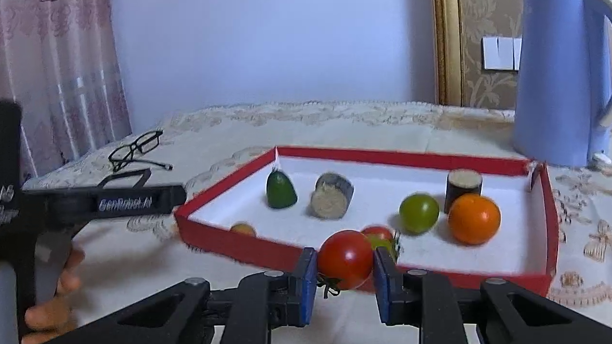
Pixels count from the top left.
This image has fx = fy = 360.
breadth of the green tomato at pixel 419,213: 0.035 meters
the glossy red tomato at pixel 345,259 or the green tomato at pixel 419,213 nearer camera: the glossy red tomato
